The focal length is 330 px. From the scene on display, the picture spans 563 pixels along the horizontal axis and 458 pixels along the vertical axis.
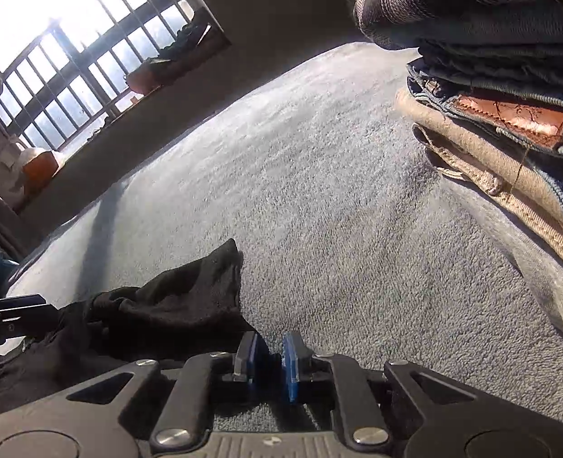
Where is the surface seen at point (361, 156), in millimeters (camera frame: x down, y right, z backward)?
(-59, 65, -267)

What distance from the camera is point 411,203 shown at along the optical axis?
194 mm

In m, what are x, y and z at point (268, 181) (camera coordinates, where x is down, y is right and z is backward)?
(-0.044, -0.012, -0.312)

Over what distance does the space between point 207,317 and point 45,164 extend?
180.7cm

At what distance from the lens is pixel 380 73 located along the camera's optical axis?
16.49 inches

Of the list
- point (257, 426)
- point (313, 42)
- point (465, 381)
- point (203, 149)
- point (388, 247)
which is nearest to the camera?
point (465, 381)

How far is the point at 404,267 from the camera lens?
16.0 cm

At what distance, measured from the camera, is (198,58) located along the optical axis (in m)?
1.354

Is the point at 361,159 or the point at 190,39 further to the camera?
the point at 190,39

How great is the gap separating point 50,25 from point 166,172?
2.040 meters

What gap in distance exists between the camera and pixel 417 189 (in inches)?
7.91

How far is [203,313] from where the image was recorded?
18.4 centimetres

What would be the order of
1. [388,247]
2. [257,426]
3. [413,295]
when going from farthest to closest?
[388,247] > [413,295] > [257,426]

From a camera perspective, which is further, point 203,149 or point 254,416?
point 203,149

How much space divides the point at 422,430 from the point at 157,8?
2255 millimetres

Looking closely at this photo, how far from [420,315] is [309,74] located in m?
0.549

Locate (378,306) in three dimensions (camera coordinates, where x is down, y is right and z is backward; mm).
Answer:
(35, 46, -150)

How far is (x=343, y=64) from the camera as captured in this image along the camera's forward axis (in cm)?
53.2

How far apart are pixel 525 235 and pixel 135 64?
221.6 centimetres

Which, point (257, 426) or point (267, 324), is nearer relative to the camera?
point (257, 426)

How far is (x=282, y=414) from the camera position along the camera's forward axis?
0.121m

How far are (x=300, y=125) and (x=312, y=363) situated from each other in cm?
33.8

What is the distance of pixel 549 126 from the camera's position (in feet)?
0.231
